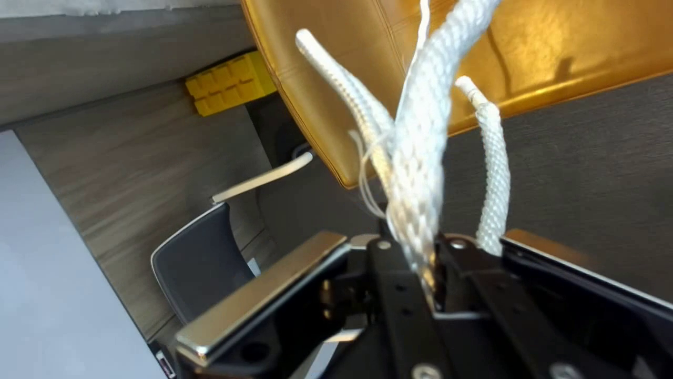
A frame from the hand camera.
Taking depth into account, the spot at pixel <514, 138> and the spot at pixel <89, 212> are 1.4 m apart.
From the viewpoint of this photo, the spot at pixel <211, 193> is 1.4 m away.
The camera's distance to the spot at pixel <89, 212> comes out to 1.1 m.
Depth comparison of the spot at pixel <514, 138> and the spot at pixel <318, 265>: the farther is the spot at pixel <514, 138>.
